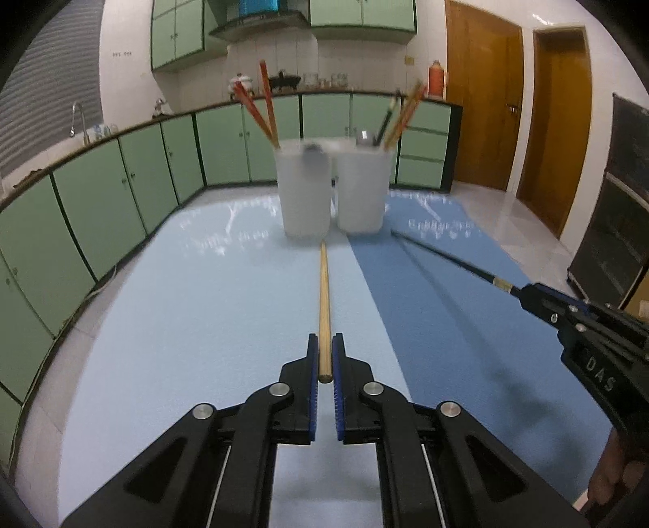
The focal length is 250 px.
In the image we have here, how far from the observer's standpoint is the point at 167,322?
0.727 feet

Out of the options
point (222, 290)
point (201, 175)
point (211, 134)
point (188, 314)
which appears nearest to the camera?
point (188, 314)

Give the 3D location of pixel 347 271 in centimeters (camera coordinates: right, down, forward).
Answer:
(2.5, -0.5, 28.2)

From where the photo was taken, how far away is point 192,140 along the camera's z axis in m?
1.649

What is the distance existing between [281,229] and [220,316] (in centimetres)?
16.9

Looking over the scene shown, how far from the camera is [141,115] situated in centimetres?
141.8

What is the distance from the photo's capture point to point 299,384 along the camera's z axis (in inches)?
3.30

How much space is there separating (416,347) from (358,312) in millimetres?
64

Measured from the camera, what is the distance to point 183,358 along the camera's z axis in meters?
0.191

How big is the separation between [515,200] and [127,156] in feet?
10.815

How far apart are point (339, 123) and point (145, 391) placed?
1.866 metres

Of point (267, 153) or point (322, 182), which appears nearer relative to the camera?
point (322, 182)

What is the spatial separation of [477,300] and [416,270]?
0.082 meters

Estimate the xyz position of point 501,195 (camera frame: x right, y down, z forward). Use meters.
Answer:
(1.835, -0.846, 2.022)

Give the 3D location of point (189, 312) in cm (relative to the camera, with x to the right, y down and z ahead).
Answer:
(-14.4, 3.8, 23.3)

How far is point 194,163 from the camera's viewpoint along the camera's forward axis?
5.764 ft

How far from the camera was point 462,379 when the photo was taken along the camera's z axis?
17.3 centimetres

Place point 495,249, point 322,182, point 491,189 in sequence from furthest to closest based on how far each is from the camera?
point 491,189 → point 495,249 → point 322,182

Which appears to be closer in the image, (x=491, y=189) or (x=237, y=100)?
(x=237, y=100)

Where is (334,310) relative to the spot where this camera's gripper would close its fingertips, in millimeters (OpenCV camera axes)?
(9, -2, 108)

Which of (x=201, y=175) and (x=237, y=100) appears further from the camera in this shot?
(x=201, y=175)

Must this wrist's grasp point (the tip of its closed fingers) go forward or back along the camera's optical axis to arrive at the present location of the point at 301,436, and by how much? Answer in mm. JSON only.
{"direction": "back", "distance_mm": 66}

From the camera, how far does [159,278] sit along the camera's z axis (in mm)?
276

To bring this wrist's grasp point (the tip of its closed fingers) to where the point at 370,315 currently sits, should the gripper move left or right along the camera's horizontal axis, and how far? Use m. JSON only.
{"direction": "right", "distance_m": 0.043}

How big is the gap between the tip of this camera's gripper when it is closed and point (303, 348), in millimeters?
80

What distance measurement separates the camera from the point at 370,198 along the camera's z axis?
0.310m

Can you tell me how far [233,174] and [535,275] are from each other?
2.335 m
